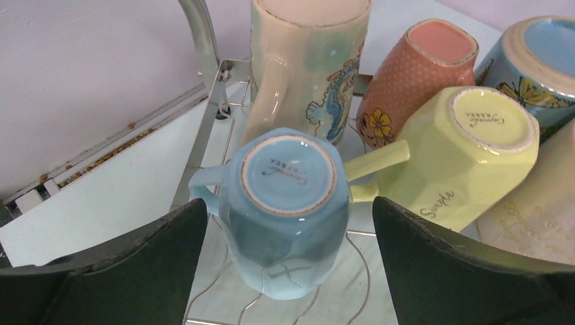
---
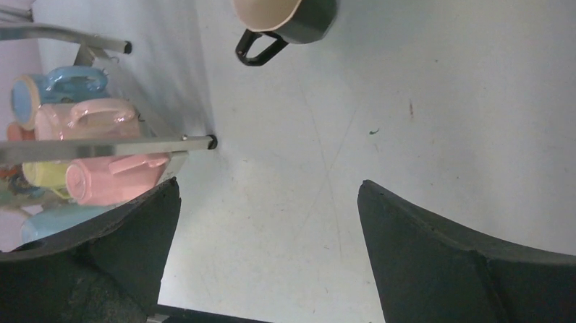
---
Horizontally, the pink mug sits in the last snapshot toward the left.
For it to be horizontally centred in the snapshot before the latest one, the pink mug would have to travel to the left.
